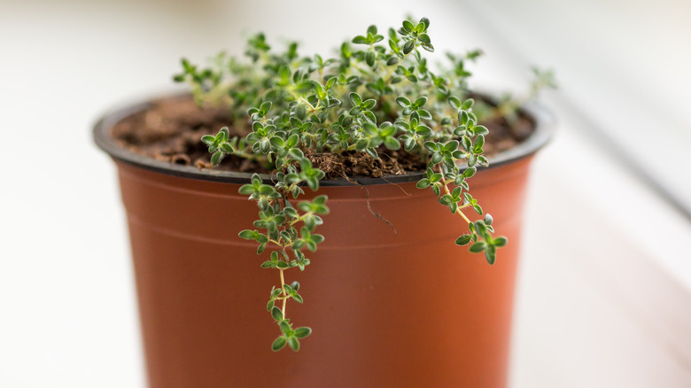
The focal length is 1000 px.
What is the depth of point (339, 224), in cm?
22.7
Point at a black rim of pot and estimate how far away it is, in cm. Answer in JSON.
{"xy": [238, 176], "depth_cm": 22.4}
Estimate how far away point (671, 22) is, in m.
0.335
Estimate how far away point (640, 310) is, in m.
0.320
